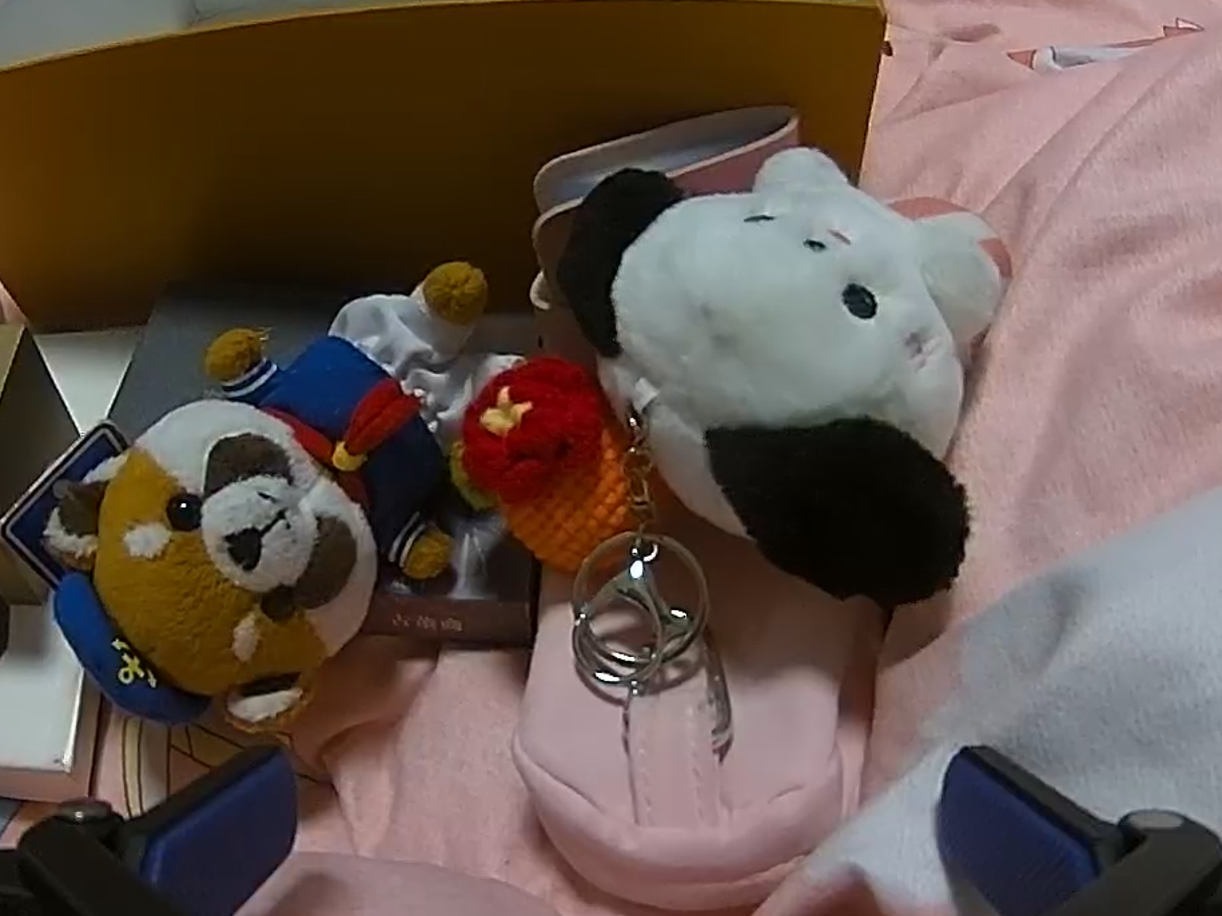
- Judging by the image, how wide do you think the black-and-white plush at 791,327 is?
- 7.5 centimetres.
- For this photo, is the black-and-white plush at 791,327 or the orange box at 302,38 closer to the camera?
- The black-and-white plush.
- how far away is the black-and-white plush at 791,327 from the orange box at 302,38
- 15.4 centimetres.
